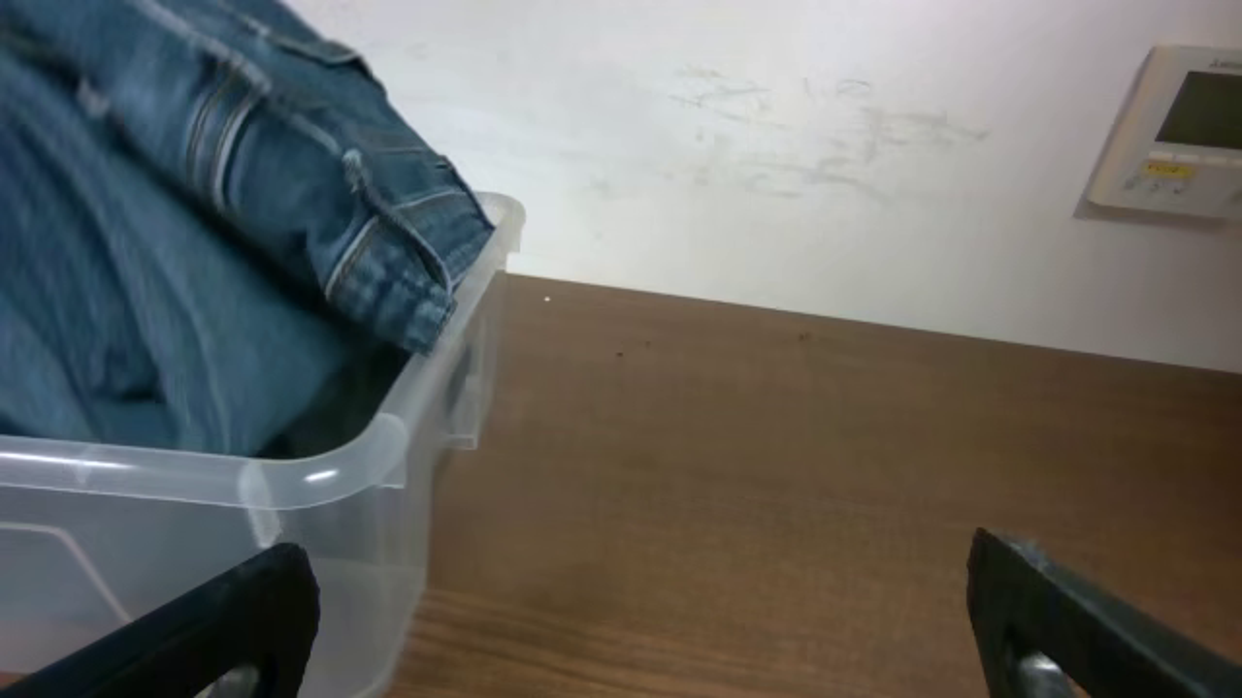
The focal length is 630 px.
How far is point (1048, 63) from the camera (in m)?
0.49
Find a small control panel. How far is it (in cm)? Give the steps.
Position in the image: (1169, 132)
Opposite edges: (1164, 210), (1178, 49)
Size in the image = sqrt((1178 - 1164)**2 + (210 - 49)**2) = 162 px
True size ~ 12.4 cm
Distance = focal length * true size / size in the image = 630 * 12.4 / 162 = 48.2 cm
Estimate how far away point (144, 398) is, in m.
0.21
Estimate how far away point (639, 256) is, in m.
0.62
